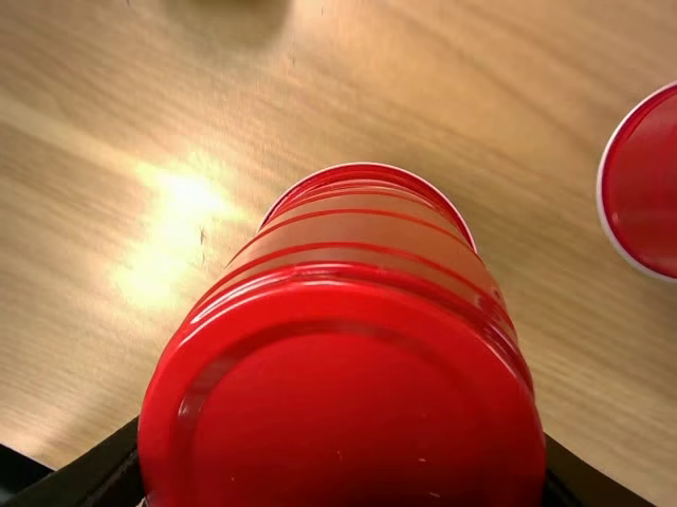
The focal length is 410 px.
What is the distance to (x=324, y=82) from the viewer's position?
198 mm

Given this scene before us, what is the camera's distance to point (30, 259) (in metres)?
0.222

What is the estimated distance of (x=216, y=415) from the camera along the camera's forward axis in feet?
0.205

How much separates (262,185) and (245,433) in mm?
159

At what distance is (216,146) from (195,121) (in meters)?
0.016

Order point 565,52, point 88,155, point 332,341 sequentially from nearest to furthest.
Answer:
point 332,341, point 565,52, point 88,155

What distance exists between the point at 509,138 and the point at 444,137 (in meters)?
0.030

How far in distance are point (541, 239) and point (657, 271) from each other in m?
0.056

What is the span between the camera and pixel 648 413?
20.8 cm

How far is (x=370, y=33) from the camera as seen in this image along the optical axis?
0.634 feet

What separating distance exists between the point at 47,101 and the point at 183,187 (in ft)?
0.276

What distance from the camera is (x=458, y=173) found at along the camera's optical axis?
0.199 meters

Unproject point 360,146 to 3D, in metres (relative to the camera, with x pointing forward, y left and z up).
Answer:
(0.201, -0.014, 0.053)

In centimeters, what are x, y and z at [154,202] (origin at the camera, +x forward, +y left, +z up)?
(21.2, 9.2, 2.8)

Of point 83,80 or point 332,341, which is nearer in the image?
point 332,341

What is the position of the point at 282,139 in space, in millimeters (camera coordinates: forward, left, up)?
(203, 24, 57)

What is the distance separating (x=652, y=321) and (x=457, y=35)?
169mm

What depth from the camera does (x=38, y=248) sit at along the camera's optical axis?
221 mm

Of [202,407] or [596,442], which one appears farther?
[596,442]

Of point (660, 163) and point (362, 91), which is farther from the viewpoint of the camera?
point (362, 91)

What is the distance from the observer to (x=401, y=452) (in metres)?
0.061

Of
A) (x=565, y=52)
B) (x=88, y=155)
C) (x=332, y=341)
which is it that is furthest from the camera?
(x=88, y=155)

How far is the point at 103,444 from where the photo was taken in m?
0.065
